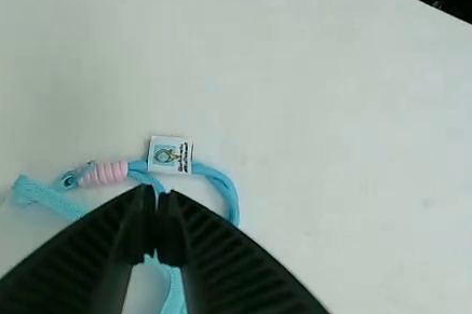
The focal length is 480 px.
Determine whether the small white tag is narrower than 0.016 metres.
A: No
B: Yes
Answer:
A
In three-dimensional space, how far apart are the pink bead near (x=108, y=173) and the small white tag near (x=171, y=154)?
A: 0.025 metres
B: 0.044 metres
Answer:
B
